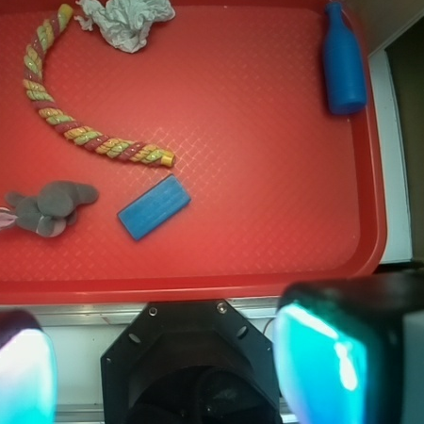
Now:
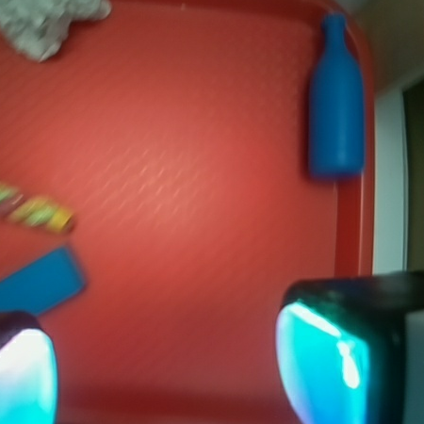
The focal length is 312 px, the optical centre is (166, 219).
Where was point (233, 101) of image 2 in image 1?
[270, 67]
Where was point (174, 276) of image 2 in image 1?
[248, 190]
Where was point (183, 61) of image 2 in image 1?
[232, 44]
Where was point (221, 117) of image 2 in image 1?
[264, 79]
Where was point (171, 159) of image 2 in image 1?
[234, 111]
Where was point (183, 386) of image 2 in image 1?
[264, 265]
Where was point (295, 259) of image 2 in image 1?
[328, 171]
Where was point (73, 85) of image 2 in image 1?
[159, 67]
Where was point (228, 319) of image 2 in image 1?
[289, 216]
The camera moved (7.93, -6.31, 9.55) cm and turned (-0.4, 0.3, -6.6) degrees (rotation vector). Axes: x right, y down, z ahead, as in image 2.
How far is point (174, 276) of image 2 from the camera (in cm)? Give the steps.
Same point in image 1: (248, 190)
Lens distortion: small
Without the rotation = (248, 190) rotated by (0.4, -0.3, 6.6) degrees = (249, 197)
Shift in y = 197 - 276 = -79 px
Pixels from centre = 197 - 219 = -22 px
Depth = (focal length * move down - pixels from centre * move ahead) / shift = (312 * (-6.31) - (-22) * 9.55) / (-79) = (-1968.72 - (-210.1)) / (-79) = -1758.62 / (-79) = 22.3 cm
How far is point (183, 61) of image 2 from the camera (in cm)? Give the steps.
Same point in image 1: (232, 44)
Lens distortion: too large to triangulate
Estimated depth ~ 23.6 cm
